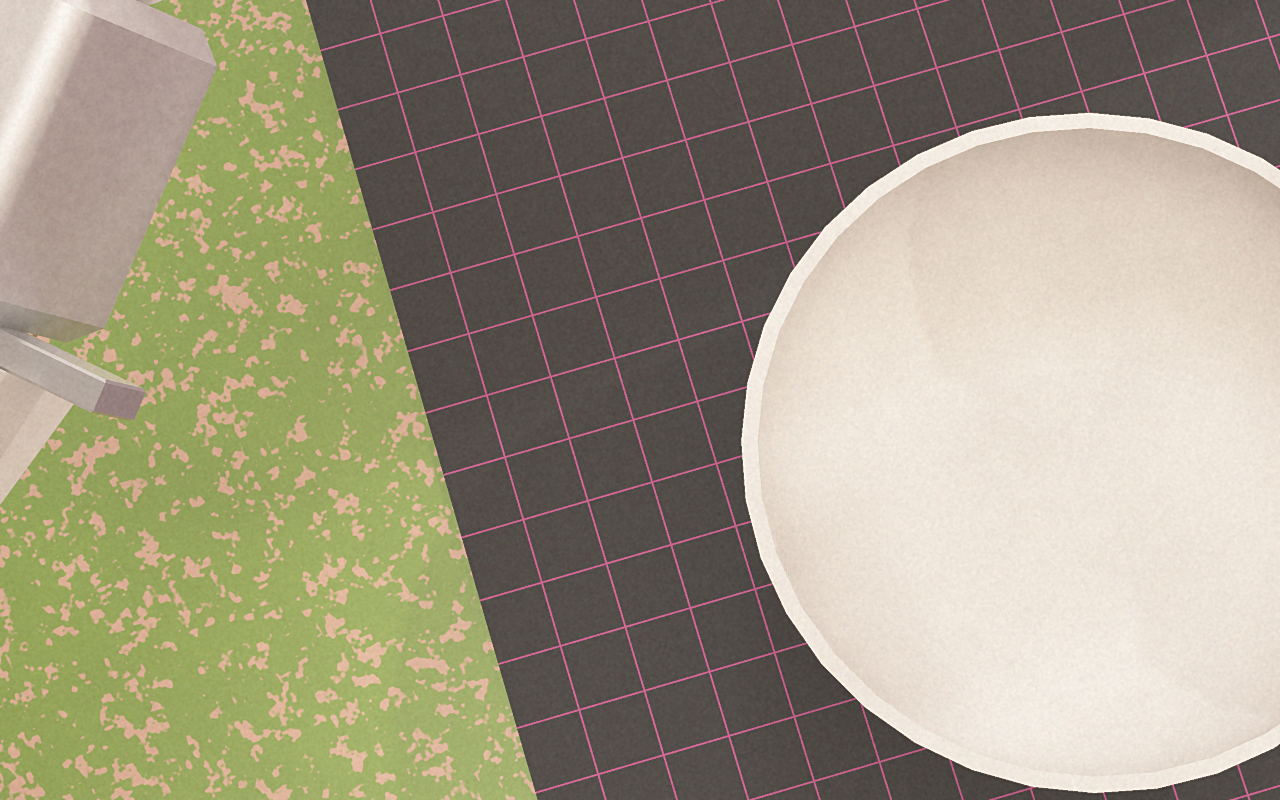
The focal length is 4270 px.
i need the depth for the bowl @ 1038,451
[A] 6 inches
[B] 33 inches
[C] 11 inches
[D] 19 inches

B

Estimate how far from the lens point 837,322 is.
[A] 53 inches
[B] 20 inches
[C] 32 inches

C

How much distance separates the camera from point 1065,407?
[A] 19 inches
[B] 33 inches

B

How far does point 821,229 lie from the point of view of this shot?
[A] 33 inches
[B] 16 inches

A

